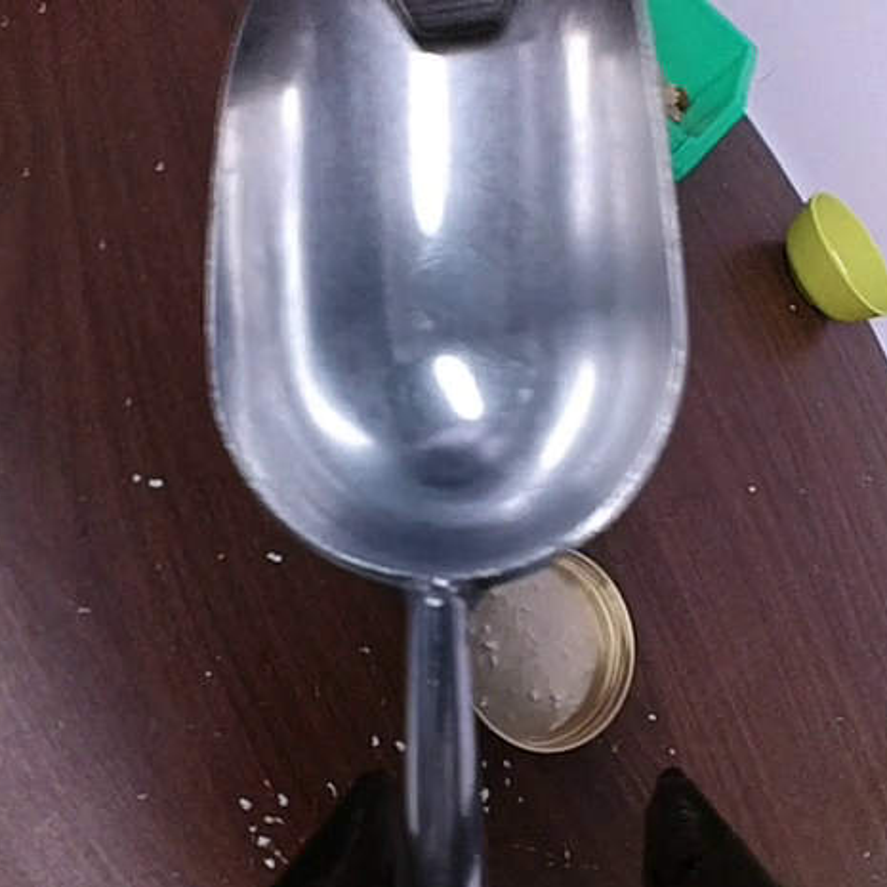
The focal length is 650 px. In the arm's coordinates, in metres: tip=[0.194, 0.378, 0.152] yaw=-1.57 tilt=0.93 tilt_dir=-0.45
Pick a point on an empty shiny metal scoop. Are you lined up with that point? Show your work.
Empty shiny metal scoop: pixel (447, 287)
Spot straight below the gripper: (321, 745)
Gap right in the picture: about -0.026 m, ignoring height (the point only appears right of the landing spot because of the viewpoint)
Gap up in the picture: about 0.069 m
Picture right, in the arm's axes = (cos(yaw), sin(yaw)) = (cos(-1.57), sin(-1.57)) = (0.001, -1.000)
Picture up, in the arm's axes = (-sin(yaw), cos(yaw)) = (1.000, 0.001)
Move = gap right * picture right + gap up * picture up = -0.026 * (0.001, -1.000) + 0.069 * (1.000, 0.001) = (0.069, 0.026) m
Goal = tip + move = (0.194, 0.378) + (0.069, 0.026) = (0.263, 0.404) m
Length of the move = sqrt(0.069^2 + 0.026^2) = 0.074 m
Lined up (within 0.02 m)? 0.074 >= 0.02, so no
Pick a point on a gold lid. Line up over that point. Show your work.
Gold lid: pixel (565, 666)
Spot straight below the gripper: (321, 745)
Gap right in the picture: about 0.101 m
Gap up in the picture: about 0.033 m
Picture right, in the arm's axes = (cos(yaw), sin(yaw)) = (cos(-1.57), sin(-1.57)) = (0.001, -1.000)
Picture up, in the arm's axes = (-sin(yaw), cos(yaw)) = (1.000, 0.001)
Move = gap right * picture right + gap up * picture up = 0.101 * (0.001, -1.000) + 0.033 * (1.000, 0.001) = (0.033, -0.101) m
Goal = tip + move = (0.194, 0.378) + (0.033, -0.101) = (0.227, 0.277) m
Length of the move = sqrt(0.033^2 + (-0.101)^2) = 0.106 m
Already lined up (within 0.02 m)? 0.106 >= 0.02, so no
